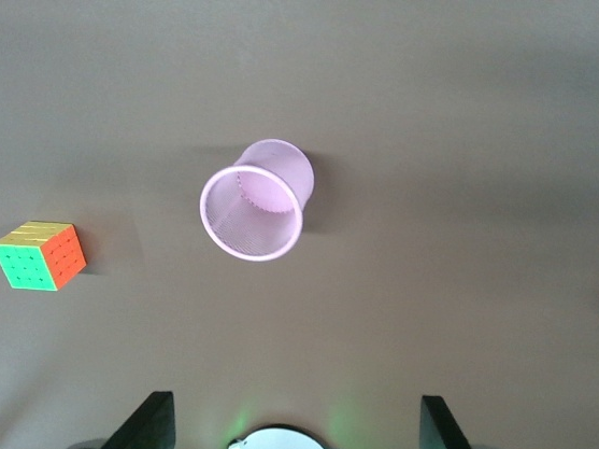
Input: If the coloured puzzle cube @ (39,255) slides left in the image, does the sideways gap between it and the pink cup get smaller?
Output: no
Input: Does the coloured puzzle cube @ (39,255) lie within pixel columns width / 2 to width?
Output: no
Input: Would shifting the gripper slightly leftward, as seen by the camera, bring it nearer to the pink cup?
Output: yes
